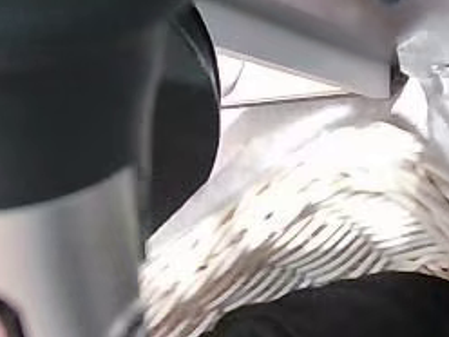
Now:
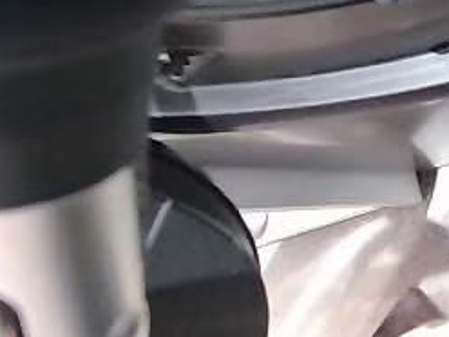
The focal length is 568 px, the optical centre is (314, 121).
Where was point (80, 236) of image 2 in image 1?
on the gripper
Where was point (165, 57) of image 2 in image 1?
out of view
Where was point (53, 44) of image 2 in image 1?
on the gripper
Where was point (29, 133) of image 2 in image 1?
on the gripper
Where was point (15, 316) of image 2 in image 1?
on the gripper
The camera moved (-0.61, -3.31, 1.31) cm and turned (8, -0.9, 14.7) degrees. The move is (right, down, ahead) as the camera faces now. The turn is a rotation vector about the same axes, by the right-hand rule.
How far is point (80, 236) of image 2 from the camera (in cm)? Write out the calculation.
In image 1: it moves with the camera, so can't triangulate
Depth by eye ~ 7.5 cm
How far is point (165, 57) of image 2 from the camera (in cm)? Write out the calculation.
In image 1: out of view, so can't triangulate
Depth by eye ~ 25.6 cm
